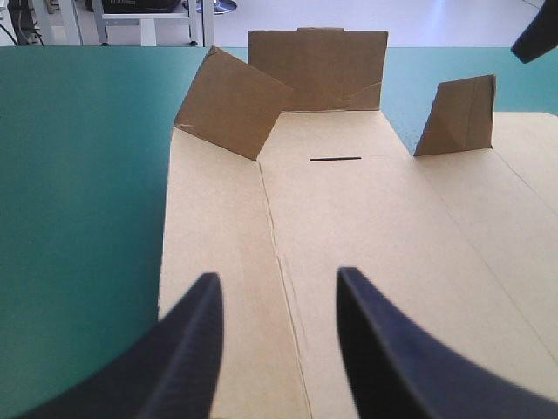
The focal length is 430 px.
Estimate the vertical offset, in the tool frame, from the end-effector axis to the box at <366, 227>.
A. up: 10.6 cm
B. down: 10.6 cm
B

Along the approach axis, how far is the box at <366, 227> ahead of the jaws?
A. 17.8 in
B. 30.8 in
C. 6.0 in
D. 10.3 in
D

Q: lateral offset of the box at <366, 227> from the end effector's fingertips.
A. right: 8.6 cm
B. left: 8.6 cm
A

